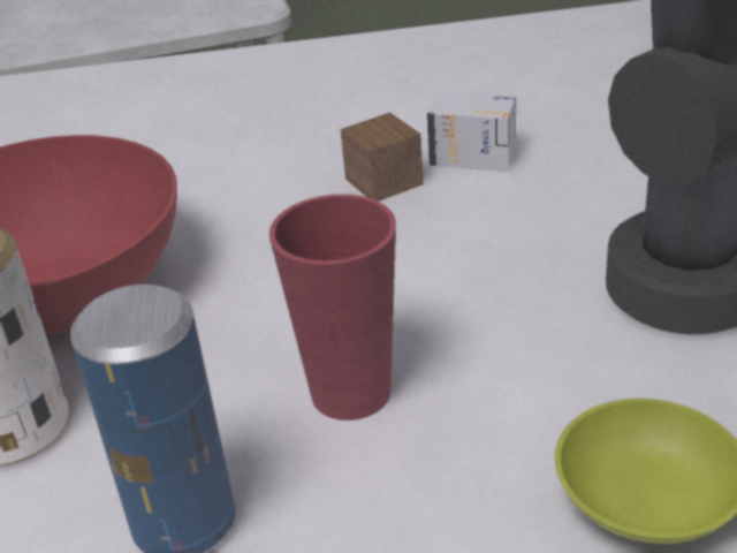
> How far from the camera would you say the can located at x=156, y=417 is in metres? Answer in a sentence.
The picture puts the can located at x=156, y=417 at a depth of 0.456 m.
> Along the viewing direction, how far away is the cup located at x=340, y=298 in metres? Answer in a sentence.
The camera is separated from the cup located at x=340, y=298 by 0.527 m.
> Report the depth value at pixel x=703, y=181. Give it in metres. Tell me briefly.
Pixel x=703, y=181 sits 0.581 m from the camera.
